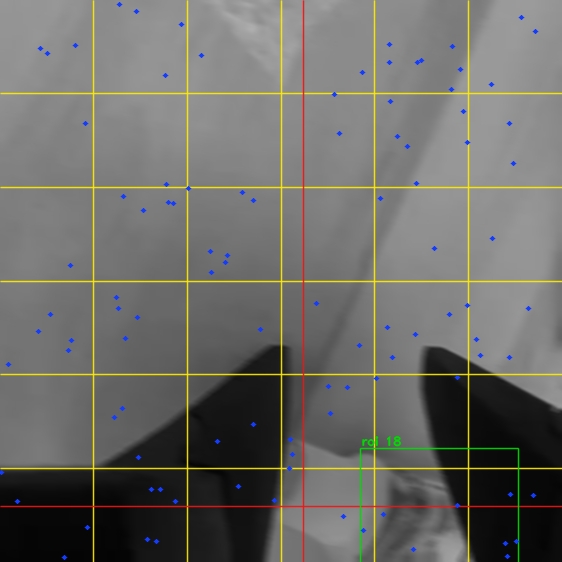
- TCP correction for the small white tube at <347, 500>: Left by 0.3 centimeters, down by 1.8 centimeters.
